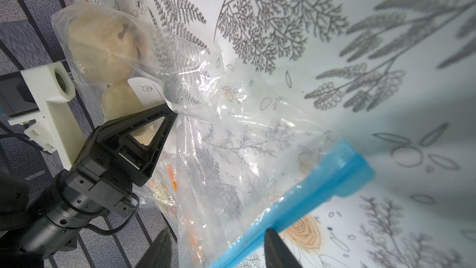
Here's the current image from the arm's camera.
The zip-top bag at <235, 148> lies to the gripper's right.
For the TCP to aim directly at the pear at <99, 44>, the required in-plane correction is 129 millimetres left and 70 millimetres up.
The distance between the lens and the pear at <99, 44> is 213 millimetres.
Relative to where the jaws point in the wrist view, the zip-top bag at <235, 148> is 3 millimetres up.
